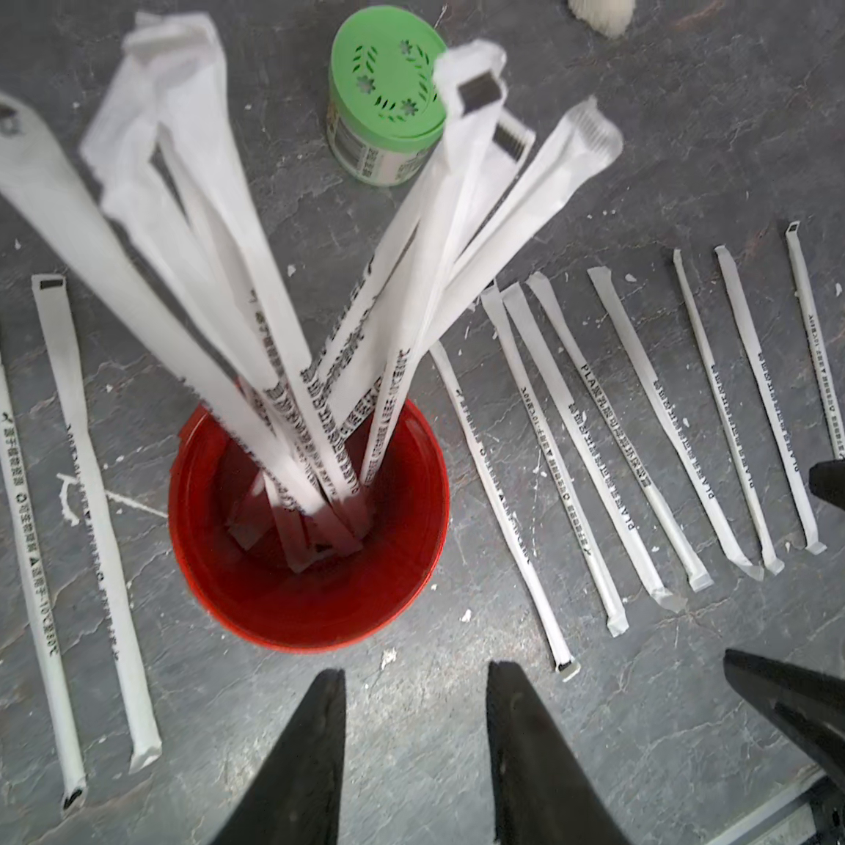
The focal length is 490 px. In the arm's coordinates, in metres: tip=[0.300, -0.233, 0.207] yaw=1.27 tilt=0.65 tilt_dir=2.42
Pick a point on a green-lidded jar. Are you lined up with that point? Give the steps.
Green-lidded jar: at (384, 85)
Spot straight below the gripper: (326, 566)
Offset right in the image ≈ 0.024 m
Offset up in the image ≈ 0.229 m
Image right, in the arm's axes = (cos(yaw), sin(yaw)) = (cos(1.27), sin(1.27)) = (0.296, 0.955)
Image up, in the arm's axes = (-sin(yaw), cos(yaw)) = (-0.955, 0.296)
Move = offset right * image right + offset up * image up = 0.024 * (0.296, 0.955) + 0.229 * (-0.955, 0.296) = (-0.212, 0.091) m
Target = tip + move = (0.300, -0.233) + (-0.212, 0.091) = (0.088, -0.142) m
Distance to move = sqrt((-0.212)^2 + 0.091^2) = 0.231 m
Lined up (within 0.02 m)? 0.231 >= 0.02, so no
